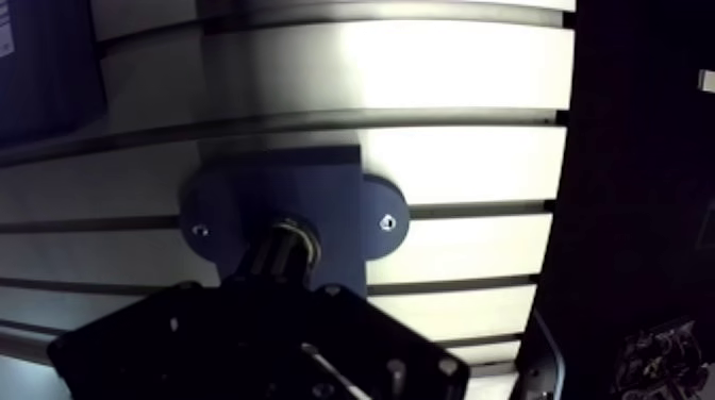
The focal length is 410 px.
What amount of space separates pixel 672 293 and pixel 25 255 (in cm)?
218.5

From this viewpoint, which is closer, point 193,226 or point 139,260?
point 193,226

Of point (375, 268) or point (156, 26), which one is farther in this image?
point (375, 268)

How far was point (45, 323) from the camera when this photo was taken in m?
0.257

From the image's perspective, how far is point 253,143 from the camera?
0.623ft

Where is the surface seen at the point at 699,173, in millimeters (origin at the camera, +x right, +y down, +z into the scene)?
(1400, -150, 1202)

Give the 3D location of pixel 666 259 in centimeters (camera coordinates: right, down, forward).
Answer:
(136.3, 20.9, 138.0)

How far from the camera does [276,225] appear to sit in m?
0.176

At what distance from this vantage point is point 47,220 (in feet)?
0.711

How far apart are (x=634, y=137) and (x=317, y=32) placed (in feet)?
4.572

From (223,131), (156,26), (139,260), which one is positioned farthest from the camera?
(139,260)

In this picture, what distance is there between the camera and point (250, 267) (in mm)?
149

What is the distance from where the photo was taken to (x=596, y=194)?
48.57 inches

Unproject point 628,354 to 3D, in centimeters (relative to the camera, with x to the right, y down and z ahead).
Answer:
(130.0, 68.0, 151.9)

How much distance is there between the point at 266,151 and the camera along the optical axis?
0.185 m

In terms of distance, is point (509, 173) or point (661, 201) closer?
point (509, 173)

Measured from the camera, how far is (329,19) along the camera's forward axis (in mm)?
168

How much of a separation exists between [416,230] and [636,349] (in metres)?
1.949

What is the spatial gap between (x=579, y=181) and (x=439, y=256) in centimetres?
122.4

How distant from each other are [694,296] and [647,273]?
1.590 feet

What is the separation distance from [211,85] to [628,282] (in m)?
1.787

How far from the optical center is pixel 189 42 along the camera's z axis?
0.545 feet

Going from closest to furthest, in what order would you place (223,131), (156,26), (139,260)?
1. (156,26)
2. (223,131)
3. (139,260)
